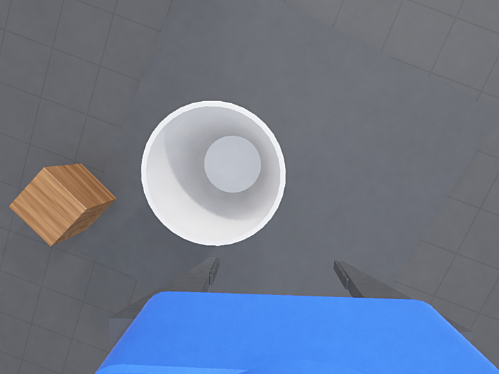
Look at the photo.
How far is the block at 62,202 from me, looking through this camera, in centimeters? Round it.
24
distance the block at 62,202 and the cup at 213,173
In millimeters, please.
137
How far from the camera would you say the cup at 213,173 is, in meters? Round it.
0.28
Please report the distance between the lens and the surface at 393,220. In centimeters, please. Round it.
28
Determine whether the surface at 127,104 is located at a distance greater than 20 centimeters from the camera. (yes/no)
yes
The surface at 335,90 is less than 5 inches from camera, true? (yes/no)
no
